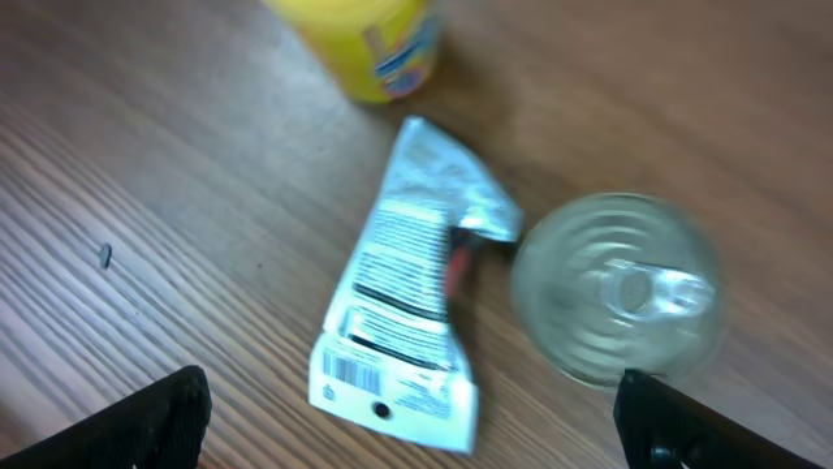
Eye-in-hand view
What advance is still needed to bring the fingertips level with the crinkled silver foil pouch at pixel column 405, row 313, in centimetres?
7.2 cm forward.
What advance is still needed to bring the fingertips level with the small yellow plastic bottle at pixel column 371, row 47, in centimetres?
8.9 cm forward.
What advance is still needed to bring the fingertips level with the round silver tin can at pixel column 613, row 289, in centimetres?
6.6 cm forward.
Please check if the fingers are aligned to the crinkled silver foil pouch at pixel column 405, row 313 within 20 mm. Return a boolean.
false
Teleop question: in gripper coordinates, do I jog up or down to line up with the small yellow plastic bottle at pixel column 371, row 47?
The gripper should go up.
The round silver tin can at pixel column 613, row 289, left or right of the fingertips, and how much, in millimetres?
I'd say 77 mm to the right.
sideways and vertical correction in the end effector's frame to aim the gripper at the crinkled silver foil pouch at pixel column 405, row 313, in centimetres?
Move 0.3 cm to the left and 3.1 cm down.
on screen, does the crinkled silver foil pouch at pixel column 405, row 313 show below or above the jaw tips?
In the camera image, the crinkled silver foil pouch at pixel column 405, row 313 is above the jaw tips.
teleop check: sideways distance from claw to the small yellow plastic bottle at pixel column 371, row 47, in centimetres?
About 1.5 cm to the left, I think.
